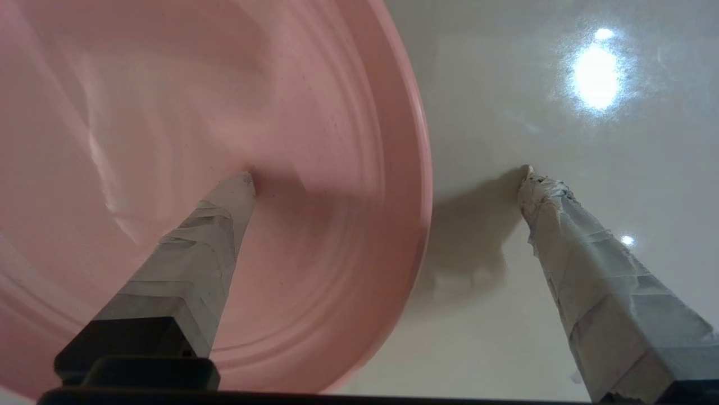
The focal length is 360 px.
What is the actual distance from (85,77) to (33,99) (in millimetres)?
22

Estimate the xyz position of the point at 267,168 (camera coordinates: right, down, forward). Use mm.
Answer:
(-40, -15, 152)

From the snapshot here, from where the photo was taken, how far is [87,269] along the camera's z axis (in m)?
0.153

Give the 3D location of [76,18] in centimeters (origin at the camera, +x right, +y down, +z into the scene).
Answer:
(-10.5, -6.8, 13.0)

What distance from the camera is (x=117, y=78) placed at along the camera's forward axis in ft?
0.457

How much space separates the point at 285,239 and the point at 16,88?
0.383 feet

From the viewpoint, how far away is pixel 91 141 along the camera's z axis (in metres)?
0.150

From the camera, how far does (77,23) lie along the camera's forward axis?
13.1 centimetres

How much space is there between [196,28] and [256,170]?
5.7 centimetres

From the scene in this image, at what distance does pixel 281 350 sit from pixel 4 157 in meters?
0.136

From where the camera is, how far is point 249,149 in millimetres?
150

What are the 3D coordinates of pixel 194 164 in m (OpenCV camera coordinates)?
(-0.071, -0.017, 0.152)

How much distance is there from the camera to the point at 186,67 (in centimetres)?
13.7

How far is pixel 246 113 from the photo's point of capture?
144 mm

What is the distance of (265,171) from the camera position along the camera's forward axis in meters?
0.152

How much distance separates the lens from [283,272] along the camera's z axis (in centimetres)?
15.8

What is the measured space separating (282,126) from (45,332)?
0.128 meters

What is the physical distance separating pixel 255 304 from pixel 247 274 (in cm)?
1.4
